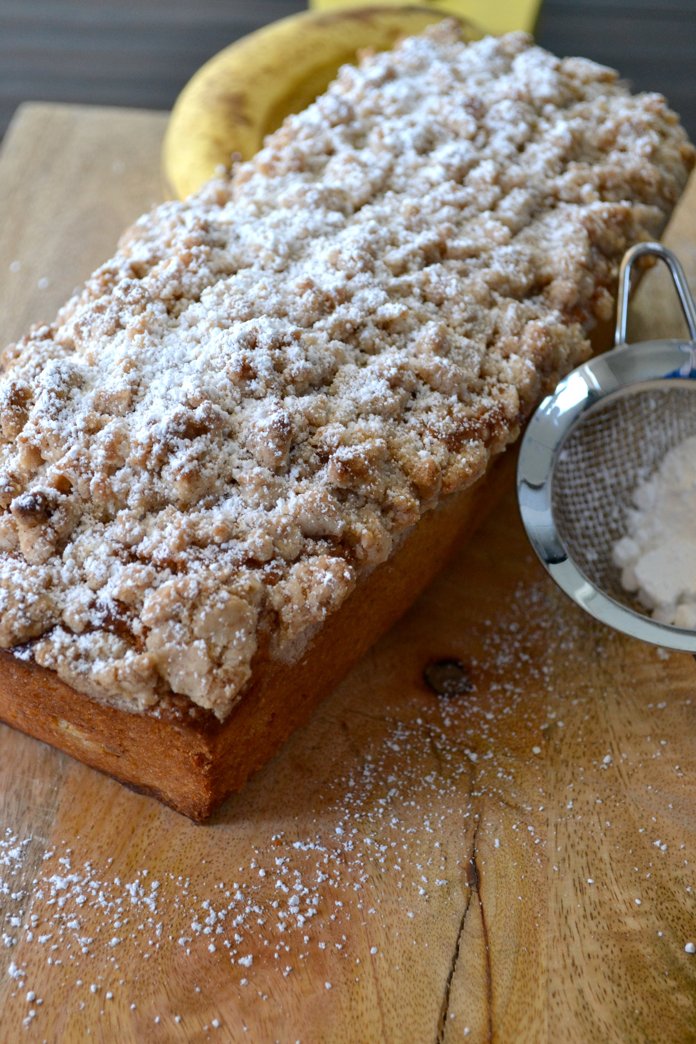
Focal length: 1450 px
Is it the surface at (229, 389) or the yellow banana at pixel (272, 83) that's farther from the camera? Of the surface at (229, 389) and the yellow banana at pixel (272, 83), the more remote from the camera is the yellow banana at pixel (272, 83).
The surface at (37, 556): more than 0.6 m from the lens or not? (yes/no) No.
